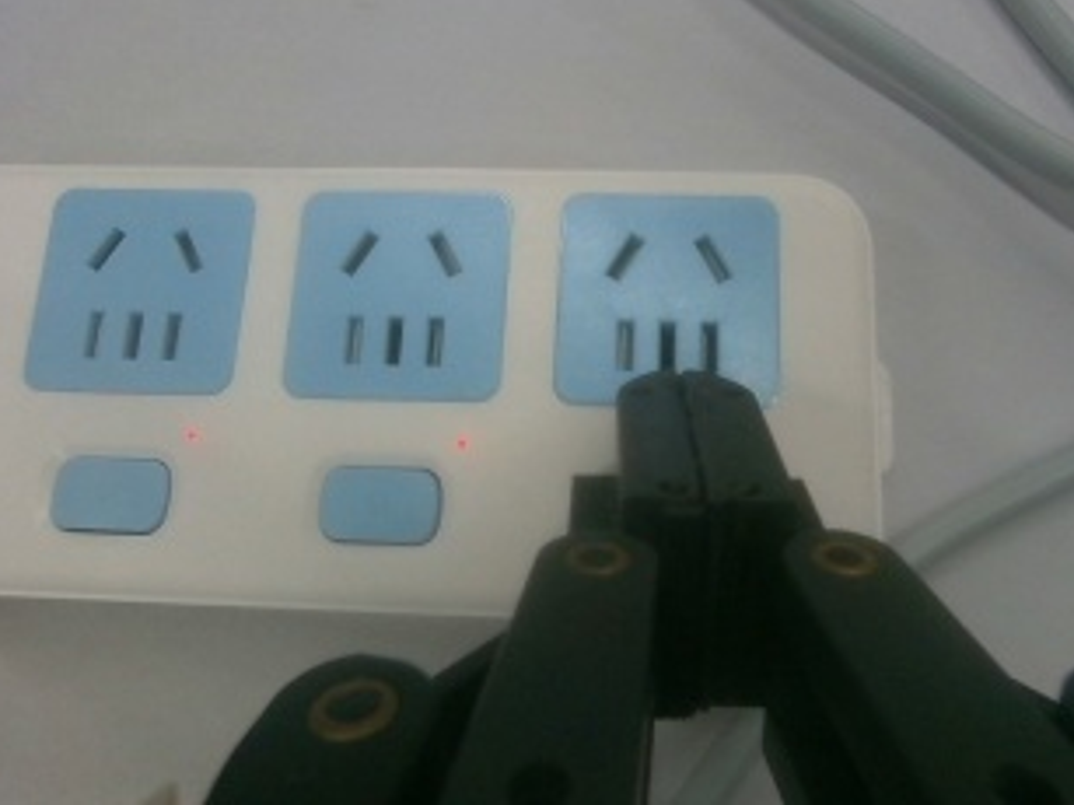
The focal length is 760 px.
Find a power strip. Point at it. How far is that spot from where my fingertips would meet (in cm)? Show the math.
Where the fingertips would meet: pixel (671, 429), depth ≈ 11.2 cm
Power strip: pixel (243, 379), depth ≈ 11.7 cm
Forward = object depth − fingertip depth = 11.7 − 11.2 = 0.5 cm
Right of the fingertips ≈ -6.6 cm
Down from the fingertips ≈ -0.7 cm
Total distance = √(forward² + right² + down²) = √(0.5² + (-6.6)² + (-0.7)²) = 6.7 cm
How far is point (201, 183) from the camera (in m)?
0.125
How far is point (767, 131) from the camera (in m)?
0.156
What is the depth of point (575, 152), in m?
0.156
